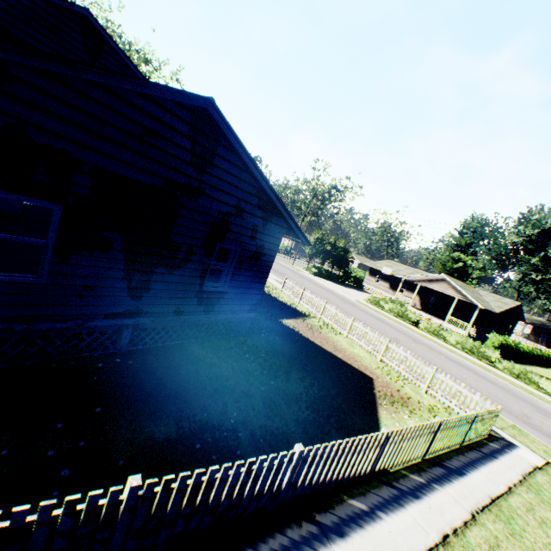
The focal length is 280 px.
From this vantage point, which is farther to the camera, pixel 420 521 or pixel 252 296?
pixel 252 296

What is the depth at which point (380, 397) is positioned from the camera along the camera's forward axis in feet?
34.2

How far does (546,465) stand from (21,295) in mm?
16300

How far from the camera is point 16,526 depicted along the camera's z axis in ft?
8.36

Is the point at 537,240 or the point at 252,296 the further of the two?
the point at 537,240

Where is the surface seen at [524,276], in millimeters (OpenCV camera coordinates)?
(20624, 107, 22797)

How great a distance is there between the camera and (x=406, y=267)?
49812 millimetres

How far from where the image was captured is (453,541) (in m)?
5.30

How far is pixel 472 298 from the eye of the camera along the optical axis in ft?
105

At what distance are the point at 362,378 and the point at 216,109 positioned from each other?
10.8 meters

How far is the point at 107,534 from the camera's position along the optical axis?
3084 millimetres

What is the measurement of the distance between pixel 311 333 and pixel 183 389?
29.5ft

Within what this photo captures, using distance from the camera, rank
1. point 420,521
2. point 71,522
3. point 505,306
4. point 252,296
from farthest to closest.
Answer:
point 505,306 → point 252,296 → point 420,521 → point 71,522

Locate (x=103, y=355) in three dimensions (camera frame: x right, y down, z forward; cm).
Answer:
(-437, 205, 701)

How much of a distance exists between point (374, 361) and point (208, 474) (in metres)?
12.3

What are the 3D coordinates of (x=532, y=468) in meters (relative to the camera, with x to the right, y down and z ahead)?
(8.48, 6.38, 9.09)

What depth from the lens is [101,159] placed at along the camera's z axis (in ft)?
17.9

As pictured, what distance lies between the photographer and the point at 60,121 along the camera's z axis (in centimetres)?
482

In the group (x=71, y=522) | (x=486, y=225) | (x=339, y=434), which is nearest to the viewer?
(x=71, y=522)

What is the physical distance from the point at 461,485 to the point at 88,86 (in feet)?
39.4

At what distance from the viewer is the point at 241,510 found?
4191 millimetres

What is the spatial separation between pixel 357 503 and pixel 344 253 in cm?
4426

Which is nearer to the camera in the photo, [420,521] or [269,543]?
[269,543]
